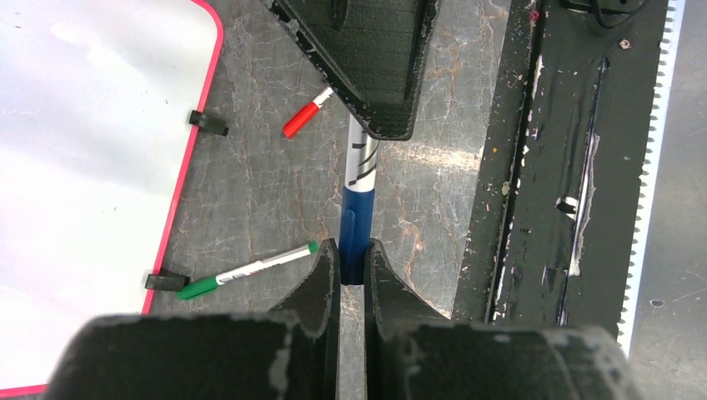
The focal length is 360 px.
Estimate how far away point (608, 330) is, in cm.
33.3
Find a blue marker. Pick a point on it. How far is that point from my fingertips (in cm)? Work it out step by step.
Where the fingertips would meet: pixel (354, 246), depth ≈ 14.9 cm
Blue marker: pixel (359, 185), depth ≈ 11.9 cm
Ahead = object depth - fingertip depth = 11.9 - 14.9 = -3.0 cm
Right of the fingertips ≈ 0.2 cm
Down from the fingertips ≈ -2.4 cm
Total distance = sqrt(ahead^2 + right^2 + down^2) = sqrt((-3.0)^2 + 0.2^2 + (-2.4)^2) = 3.8 cm
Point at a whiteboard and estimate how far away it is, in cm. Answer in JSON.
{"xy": [109, 62], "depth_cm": 28.2}
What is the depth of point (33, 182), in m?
0.262
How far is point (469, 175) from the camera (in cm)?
34.7
